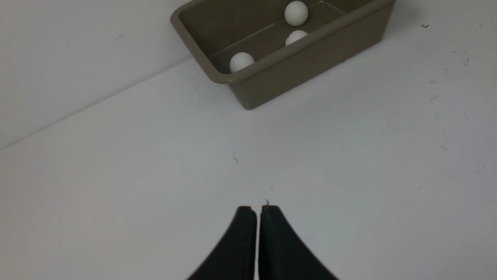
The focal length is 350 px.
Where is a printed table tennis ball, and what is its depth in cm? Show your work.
Position in the image: (299, 20)
Opposite edges: (284, 13), (308, 13)
Size in pixels = 308 - 284 = 24 px
True size ≈ 3.9 cm
Depth = focal length × true size / size in pixels = 350 × 3.9 / 24 = 56.9 cm
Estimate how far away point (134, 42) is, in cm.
56.8
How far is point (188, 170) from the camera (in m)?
0.46
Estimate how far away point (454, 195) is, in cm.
36.4
